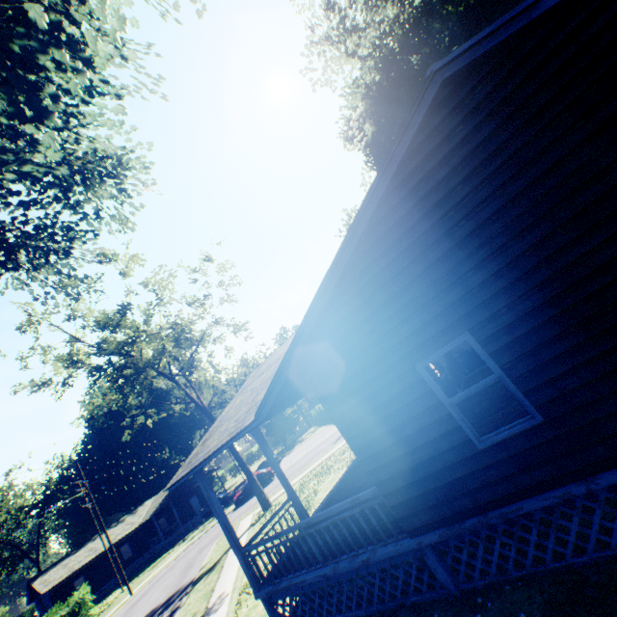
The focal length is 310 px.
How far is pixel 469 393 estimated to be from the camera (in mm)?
4957

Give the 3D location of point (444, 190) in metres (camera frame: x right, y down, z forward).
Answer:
(2.13, -1.85, 4.83)

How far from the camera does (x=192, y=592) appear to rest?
49.7ft

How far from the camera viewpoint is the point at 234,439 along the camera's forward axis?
23.0ft

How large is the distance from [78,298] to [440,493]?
63.8ft

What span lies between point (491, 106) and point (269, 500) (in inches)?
965

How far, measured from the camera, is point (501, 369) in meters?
4.66

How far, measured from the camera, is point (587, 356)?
4141 millimetres

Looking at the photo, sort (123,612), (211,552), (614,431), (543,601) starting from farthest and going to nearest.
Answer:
(123,612) → (211,552) → (543,601) → (614,431)

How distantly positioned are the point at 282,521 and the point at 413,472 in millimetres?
14011

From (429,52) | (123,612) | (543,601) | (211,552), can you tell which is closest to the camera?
(543,601)

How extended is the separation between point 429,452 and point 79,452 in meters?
73.1

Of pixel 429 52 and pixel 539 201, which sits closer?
pixel 539 201

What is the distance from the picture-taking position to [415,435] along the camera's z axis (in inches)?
213

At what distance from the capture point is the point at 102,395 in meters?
56.3

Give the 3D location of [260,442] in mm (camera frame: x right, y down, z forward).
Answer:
(-1654, 4662, 10695)

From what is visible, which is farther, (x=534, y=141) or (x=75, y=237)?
(x=75, y=237)

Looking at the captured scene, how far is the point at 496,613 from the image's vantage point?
462 cm

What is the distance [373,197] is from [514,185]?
6.42ft

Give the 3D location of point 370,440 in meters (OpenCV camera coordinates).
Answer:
(1.18, 2.50, 5.86)

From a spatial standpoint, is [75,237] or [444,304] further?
[75,237]

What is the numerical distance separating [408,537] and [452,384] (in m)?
7.87

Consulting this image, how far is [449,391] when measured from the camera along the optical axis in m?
11.6
